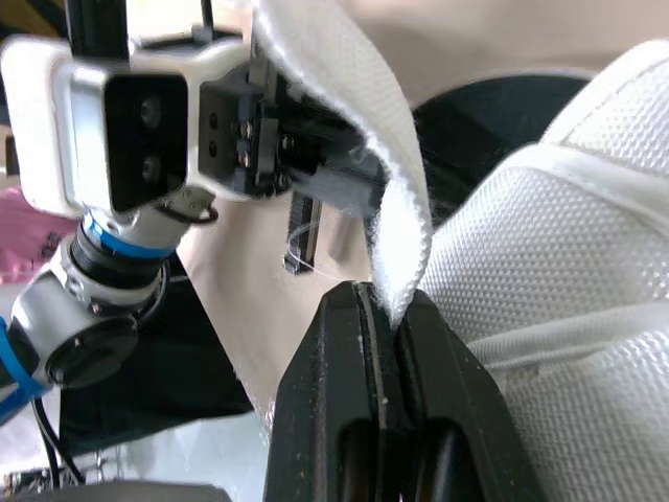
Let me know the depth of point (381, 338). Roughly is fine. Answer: 3in
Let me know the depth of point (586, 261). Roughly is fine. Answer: 3in
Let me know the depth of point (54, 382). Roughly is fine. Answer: 10in
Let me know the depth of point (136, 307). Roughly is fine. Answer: 11in
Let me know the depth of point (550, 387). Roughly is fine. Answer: 3in
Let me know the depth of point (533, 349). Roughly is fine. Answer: 3in
